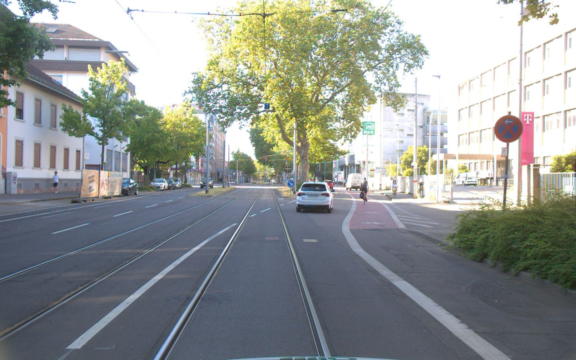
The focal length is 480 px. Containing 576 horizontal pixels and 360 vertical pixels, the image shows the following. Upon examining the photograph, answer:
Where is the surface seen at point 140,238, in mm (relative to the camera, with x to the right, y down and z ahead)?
(-3932, 1506, 12496)

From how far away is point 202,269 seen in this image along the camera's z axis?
8.35 m

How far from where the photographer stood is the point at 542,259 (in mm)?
7783

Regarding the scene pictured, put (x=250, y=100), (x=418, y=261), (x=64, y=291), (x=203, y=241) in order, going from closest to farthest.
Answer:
(x=64, y=291)
(x=418, y=261)
(x=203, y=241)
(x=250, y=100)

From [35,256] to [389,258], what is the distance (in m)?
7.02

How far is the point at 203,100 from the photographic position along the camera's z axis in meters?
50.2

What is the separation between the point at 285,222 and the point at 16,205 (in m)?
16.6

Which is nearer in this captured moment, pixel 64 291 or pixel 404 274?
pixel 64 291

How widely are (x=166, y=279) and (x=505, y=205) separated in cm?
660

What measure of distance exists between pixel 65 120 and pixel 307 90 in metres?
27.2

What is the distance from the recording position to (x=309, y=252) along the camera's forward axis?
1049 cm

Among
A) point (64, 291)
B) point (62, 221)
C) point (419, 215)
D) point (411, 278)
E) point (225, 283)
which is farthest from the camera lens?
point (419, 215)

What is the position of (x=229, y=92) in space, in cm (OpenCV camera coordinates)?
(-672, -852, 5105)

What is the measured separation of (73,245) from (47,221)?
283 inches

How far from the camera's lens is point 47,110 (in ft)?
127

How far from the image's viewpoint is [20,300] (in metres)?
6.09

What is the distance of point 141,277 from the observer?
7.62m

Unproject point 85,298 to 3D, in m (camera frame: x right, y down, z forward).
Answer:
(-2.66, 1.48, 6.22)

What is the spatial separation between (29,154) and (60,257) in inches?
1188

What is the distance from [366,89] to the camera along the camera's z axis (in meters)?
53.2

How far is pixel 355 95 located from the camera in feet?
157

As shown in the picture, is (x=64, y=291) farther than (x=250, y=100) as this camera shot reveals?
No
